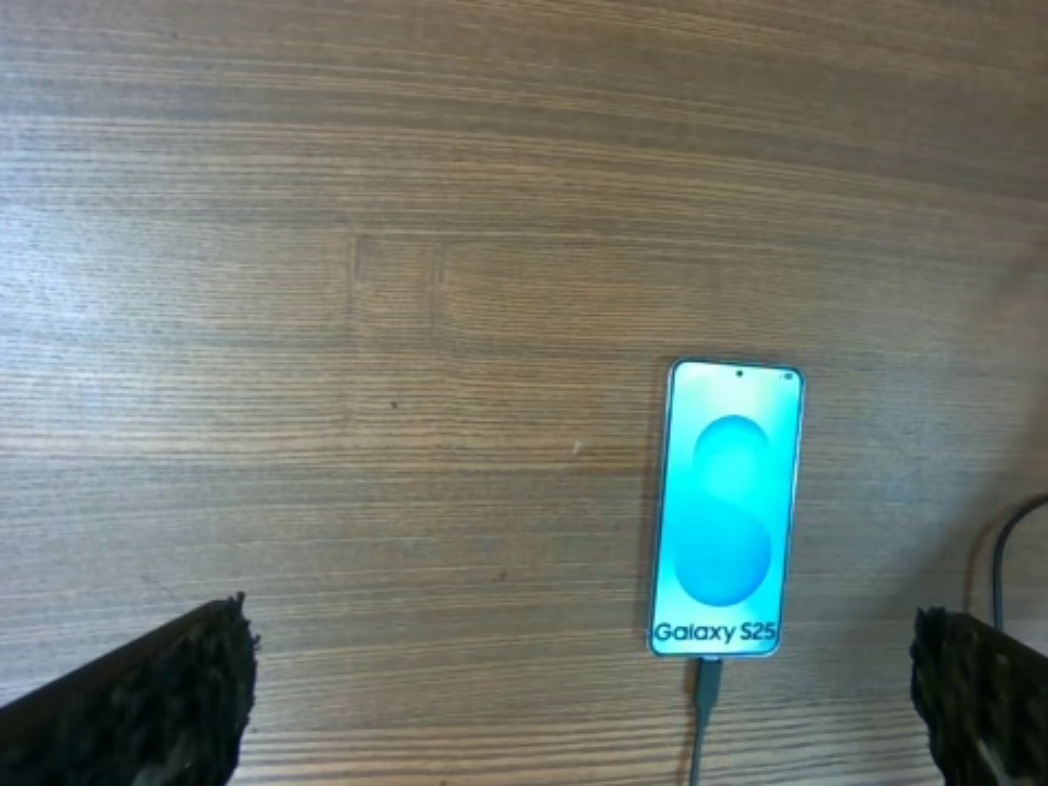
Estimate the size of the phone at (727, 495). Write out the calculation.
True span ≈ 14.6 cm
Edge pixels: (714, 656), (738, 362)
Apparent span = √((738 − 714)² + (656 − 362)²) = 295 px
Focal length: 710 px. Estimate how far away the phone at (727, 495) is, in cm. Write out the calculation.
Depth = focal length × true span / apparent span = 710 × 14.6 / 295 = 35.1 cm
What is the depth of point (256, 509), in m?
0.306
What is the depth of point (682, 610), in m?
0.347
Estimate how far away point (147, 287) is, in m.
0.292
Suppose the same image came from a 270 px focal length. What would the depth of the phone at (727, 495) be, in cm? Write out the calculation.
Depth = focal length × true span / apparent span = 270 × 14.6 / 295 = 13.4 cm
